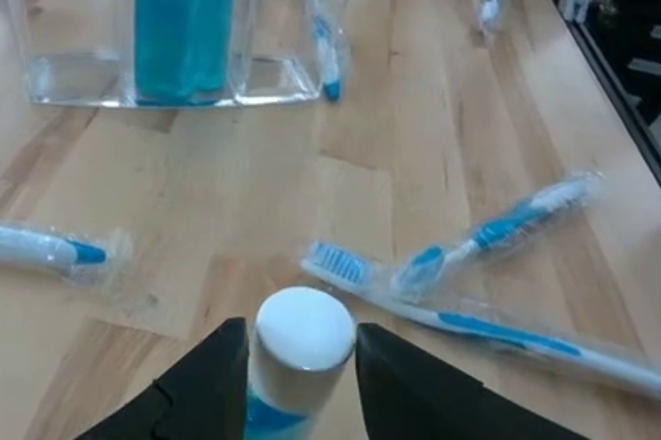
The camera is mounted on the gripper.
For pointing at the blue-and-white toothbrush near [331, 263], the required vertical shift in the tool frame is down.
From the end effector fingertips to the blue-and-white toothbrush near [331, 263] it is 124 millimetres.
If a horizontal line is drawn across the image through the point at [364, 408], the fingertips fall above it.
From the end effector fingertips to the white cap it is 3 millimetres.
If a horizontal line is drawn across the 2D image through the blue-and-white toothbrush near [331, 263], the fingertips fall below it.
